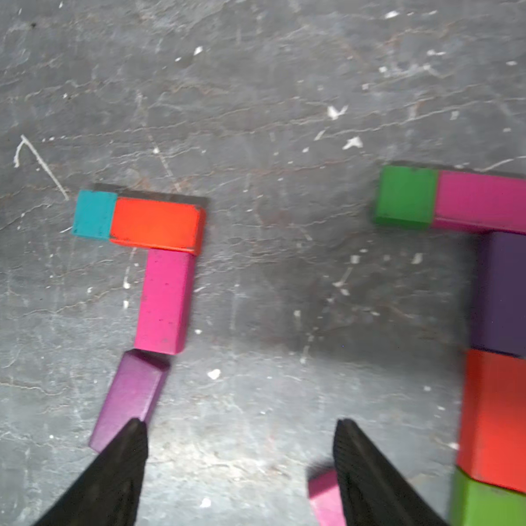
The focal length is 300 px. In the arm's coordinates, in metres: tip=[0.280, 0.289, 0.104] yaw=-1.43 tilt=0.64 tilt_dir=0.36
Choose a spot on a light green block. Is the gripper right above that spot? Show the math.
Light green block: pixel (491, 505)
Where the gripper would land: (269, 375)
Offset right in the image ~ 0.113 m
Offset up in the image ~ -0.051 m
Image right, in the arm's axes = (cos(yaw), sin(yaw)) = (cos(-1.43), sin(-1.43)) = (0.140, -0.990)
Image up, in the arm's axes = (-sin(yaw), cos(yaw)) = (0.990, 0.140)
Move = offset right * image right + offset up * image up = 0.113 * (0.140, -0.990) + (-0.051) * (0.990, 0.140) = (-0.035, -0.119) m
Target = tip + move = (0.280, 0.289) + (-0.035, -0.119) = (0.245, 0.170) m
Distance to move = sqrt((-0.035)**2 + (-0.119)**2) = 0.124 m
Lined up (within 0.02 m)? 0.124 >= 0.02, so no
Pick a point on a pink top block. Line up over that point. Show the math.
Pink top block: pixel (493, 203)
Where the gripper would land: (269, 375)
Offset right in the image ~ 0.125 m
Offset up in the image ~ 0.094 m
Image right, in the arm's axes = (cos(yaw), sin(yaw)) = (cos(-1.43), sin(-1.43)) = (0.140, -0.990)
Image up, in the arm's axes = (-sin(yaw), cos(yaw)) = (0.990, 0.140)
Move = offset right * image right + offset up * image up = 0.125 * (0.140, -0.990) + 0.094 * (0.990, 0.140) = (0.111, -0.111) m
Target = tip + move = (0.280, 0.289) + (0.111, -0.111) = (0.391, 0.178) m
Distance to move = sqrt(0.111**2 + (-0.111)**2) = 0.157 m
Lined up to begin with (within 0.02 m)? 0.157 >= 0.02, so no
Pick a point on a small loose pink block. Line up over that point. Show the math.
Small loose pink block: pixel (324, 501)
Where the gripper would land: (269, 375)
Offset right in the image ~ 0.031 m
Offset up in the image ~ -0.058 m
Image right, in the arm's axes = (cos(yaw), sin(yaw)) = (cos(-1.43), sin(-1.43)) = (0.140, -0.990)
Image up, in the arm's axes = (-sin(yaw), cos(yaw)) = (0.990, 0.140)
Move = offset right * image right + offset up * image up = 0.031 * (0.140, -0.990) + (-0.058) * (0.990, 0.140) = (-0.053, -0.039) m
Target = tip + move = (0.280, 0.289) + (-0.053, -0.039) = (0.227, 0.250) m
Distance to move = sqrt((-0.053)**2 + (-0.039)**2) = 0.066 m
Lined up to begin with (within 0.02 m)? 0.066 >= 0.02, so no
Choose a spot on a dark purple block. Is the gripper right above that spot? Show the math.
Dark purple block: pixel (511, 294)
Where the gripper would land: (269, 375)
Offset right in the image ~ 0.130 m
Offset up in the image ~ 0.047 m
Image right, in the arm's axes = (cos(yaw), sin(yaw)) = (cos(-1.43), sin(-1.43)) = (0.140, -0.990)
Image up, in the arm's axes = (-sin(yaw), cos(yaw)) = (0.990, 0.140)
Move = offset right * image right + offset up * image up = 0.130 * (0.140, -0.990) + 0.047 * (0.990, 0.140) = (0.065, -0.122) m
Target = tip + move = (0.280, 0.289) + (0.065, -0.122) = (0.345, 0.167) m
Distance to move = sqrt(0.065**2 + (-0.122)**2) = 0.138 m
Lined up (within 0.02 m)? 0.138 >= 0.02, so no
